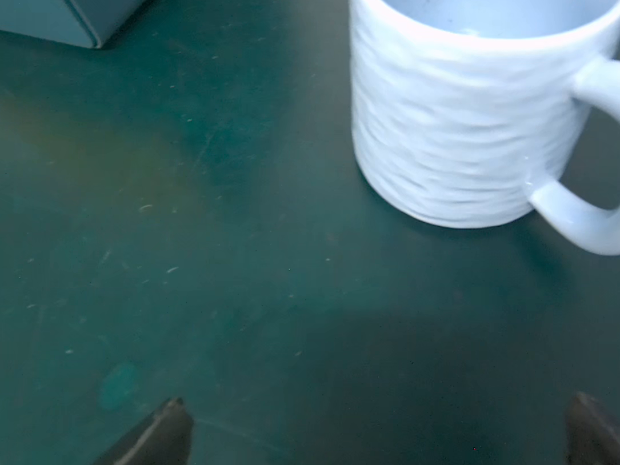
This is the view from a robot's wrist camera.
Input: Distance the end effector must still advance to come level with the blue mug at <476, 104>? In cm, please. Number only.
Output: 5.8
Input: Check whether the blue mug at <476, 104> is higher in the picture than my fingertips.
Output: yes
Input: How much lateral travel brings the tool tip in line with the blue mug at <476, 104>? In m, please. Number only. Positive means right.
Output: 0.033
